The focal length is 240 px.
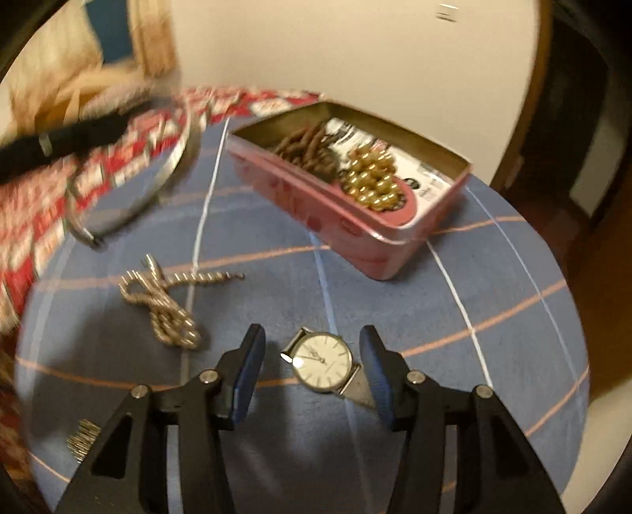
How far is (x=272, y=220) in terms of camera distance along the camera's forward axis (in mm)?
193

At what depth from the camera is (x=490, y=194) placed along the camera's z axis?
214mm

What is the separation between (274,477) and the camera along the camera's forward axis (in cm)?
8.6

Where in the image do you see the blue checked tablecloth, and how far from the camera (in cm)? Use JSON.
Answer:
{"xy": [494, 316], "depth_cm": 13.4}

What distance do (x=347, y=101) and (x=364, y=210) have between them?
1.48 m

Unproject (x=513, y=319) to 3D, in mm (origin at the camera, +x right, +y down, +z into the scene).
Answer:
(154, 37, 130)

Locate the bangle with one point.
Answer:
[161, 176]

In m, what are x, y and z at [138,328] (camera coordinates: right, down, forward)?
(-0.118, 0.041, 0.135)

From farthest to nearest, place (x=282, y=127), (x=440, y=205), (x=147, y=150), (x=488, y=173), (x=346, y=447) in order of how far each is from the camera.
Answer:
(x=488, y=173), (x=147, y=150), (x=282, y=127), (x=440, y=205), (x=346, y=447)

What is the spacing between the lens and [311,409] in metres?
0.11

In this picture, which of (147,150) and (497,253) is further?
(147,150)

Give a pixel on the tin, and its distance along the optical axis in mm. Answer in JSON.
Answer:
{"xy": [356, 222], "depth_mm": 138}

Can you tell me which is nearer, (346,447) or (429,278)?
(346,447)

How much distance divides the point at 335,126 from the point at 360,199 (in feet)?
0.53

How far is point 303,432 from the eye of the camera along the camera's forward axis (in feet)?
0.34

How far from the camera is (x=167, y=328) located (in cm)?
13.2

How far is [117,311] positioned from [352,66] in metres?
1.53

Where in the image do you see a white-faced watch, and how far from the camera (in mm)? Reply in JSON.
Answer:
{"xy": [322, 362], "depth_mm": 116}

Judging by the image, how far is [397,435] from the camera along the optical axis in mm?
98

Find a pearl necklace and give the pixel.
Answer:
(162, 305)

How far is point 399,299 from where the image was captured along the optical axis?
149 mm

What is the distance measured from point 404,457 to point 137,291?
19.2 centimetres
